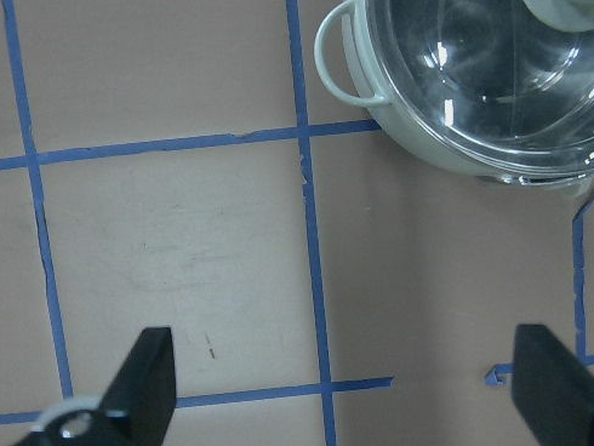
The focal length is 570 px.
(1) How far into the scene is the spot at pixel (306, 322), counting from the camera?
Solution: 518 mm
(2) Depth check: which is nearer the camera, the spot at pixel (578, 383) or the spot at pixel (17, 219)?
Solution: The spot at pixel (578, 383)
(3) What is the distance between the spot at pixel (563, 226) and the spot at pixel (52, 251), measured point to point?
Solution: 455 mm
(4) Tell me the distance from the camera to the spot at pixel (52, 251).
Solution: 506 mm
